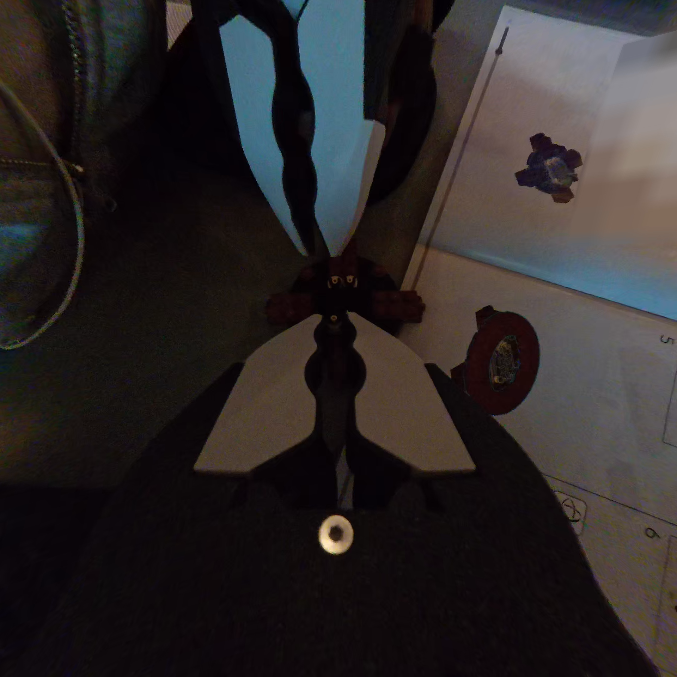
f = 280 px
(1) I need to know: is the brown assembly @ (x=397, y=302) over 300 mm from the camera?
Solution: no
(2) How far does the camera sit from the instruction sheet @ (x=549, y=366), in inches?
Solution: 6.0 in
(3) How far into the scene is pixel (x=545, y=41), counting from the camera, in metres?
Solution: 0.196 m
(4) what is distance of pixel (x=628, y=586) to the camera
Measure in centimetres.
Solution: 13.1 cm
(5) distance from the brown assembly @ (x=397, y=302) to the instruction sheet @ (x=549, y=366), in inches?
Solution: 3.5 in
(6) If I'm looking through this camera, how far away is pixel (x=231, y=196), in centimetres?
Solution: 18.5 cm
